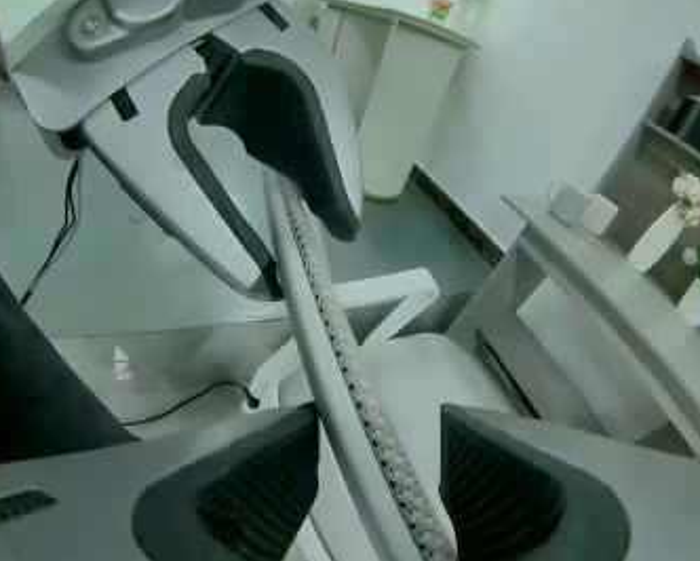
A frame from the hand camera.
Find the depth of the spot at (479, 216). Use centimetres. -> About 130.7 centimetres
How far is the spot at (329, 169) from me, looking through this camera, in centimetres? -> About 13.4 centimetres
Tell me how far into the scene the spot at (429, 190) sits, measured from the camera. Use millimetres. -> About 1557 millimetres
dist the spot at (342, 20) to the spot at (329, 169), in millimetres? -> About 1711 millimetres
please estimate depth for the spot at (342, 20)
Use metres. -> About 1.301 metres
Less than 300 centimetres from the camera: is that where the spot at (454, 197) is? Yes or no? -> Yes
